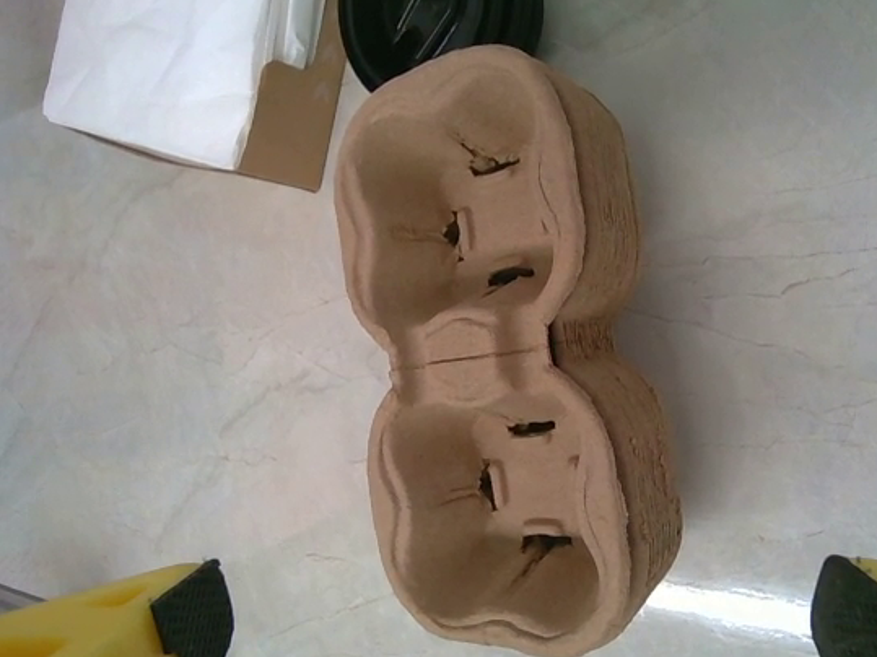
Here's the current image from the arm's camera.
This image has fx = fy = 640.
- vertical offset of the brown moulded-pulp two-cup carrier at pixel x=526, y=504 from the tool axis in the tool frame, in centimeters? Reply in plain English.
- The up/down move of the end effector in its own frame that lines it up with the brown moulded-pulp two-cup carrier at pixel x=526, y=504 is 10.0 cm down.
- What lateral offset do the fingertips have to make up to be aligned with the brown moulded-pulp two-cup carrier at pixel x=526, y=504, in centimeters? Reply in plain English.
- I need to move sideways to line up with the brown moulded-pulp two-cup carrier at pixel x=526, y=504, and the move is 0.5 cm to the right.
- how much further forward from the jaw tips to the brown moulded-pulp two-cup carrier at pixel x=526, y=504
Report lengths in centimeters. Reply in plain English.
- For the fingertips to be even with the brown moulded-pulp two-cup carrier at pixel x=526, y=504, the arm must advance 14.1 cm.
